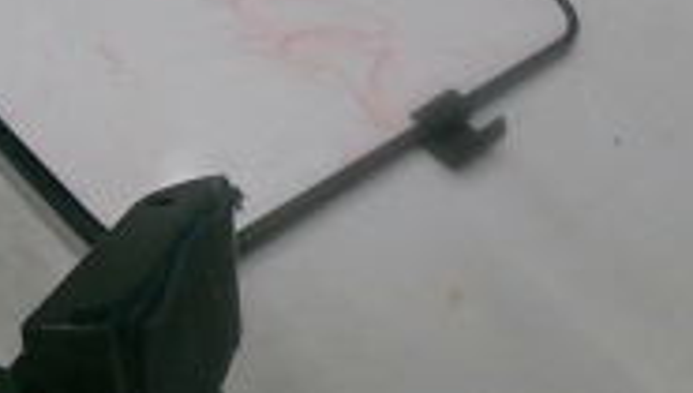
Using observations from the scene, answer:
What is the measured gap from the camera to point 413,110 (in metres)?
0.205

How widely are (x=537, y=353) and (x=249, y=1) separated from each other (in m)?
0.118

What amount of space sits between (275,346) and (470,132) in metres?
0.076

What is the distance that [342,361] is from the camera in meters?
0.160

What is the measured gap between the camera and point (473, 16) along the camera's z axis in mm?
235

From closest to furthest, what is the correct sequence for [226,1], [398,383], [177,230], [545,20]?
[177,230] → [398,383] → [226,1] → [545,20]

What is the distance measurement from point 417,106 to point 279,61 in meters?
0.036

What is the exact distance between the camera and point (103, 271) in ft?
0.257

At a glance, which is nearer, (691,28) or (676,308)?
(676,308)

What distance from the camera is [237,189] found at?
6.89 inches

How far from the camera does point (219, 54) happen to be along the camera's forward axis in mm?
204

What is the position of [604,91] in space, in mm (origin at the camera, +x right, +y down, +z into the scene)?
(75, -30, 230)

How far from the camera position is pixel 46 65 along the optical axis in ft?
0.626

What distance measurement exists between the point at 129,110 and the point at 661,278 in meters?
0.129

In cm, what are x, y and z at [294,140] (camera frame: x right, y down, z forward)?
(-1.2, -1.3, 19.1)

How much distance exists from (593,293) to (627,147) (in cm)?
5.3

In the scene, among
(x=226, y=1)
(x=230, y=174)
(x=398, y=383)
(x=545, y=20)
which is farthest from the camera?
(x=545, y=20)

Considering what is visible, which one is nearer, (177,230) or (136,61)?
(177,230)

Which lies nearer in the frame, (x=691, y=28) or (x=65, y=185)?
(x=65, y=185)

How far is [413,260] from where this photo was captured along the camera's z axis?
17.9 cm

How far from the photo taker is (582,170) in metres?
0.207

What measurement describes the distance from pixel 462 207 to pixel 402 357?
0.145 feet

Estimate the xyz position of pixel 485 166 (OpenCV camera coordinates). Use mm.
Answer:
(35, -7, 201)
